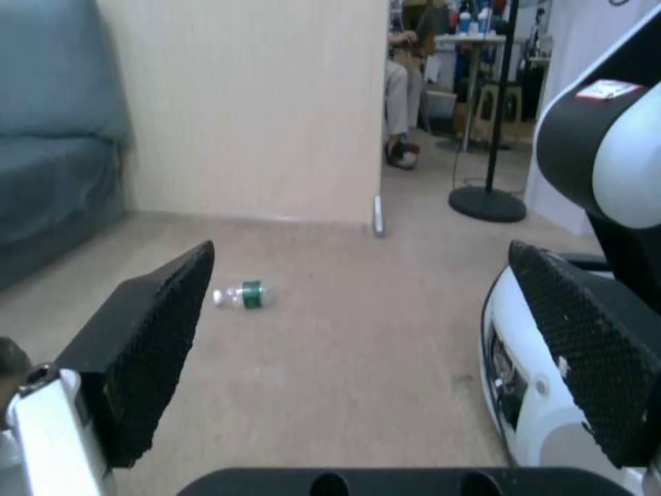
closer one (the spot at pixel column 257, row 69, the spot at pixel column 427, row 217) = the spot at pixel column 257, row 69
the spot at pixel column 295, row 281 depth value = 1.22 metres
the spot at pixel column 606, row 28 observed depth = 1.39 metres
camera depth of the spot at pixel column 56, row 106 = 1.41 metres
